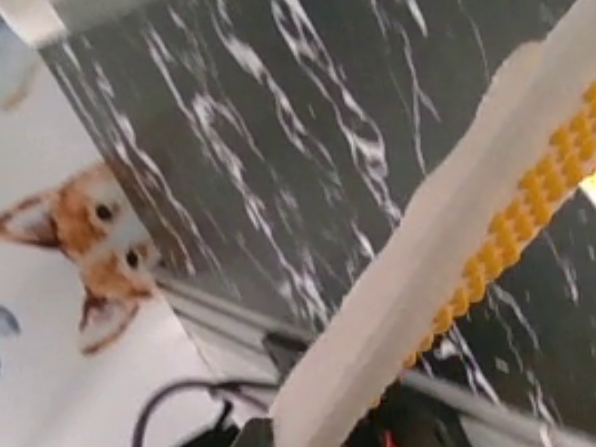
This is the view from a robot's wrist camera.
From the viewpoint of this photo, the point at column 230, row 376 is 31 in away.
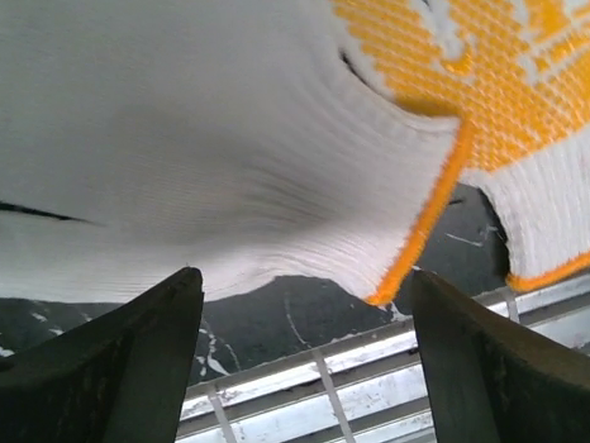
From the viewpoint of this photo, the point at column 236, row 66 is 6 in away.
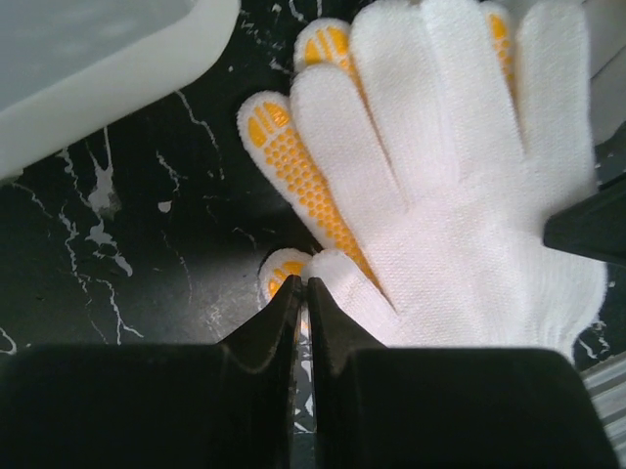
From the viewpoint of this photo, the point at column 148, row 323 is 7 in away.
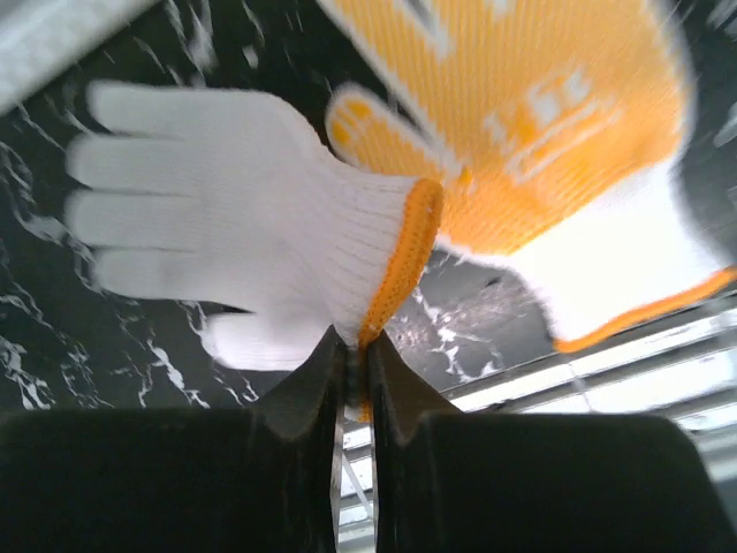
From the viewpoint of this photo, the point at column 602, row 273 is 8 in away.
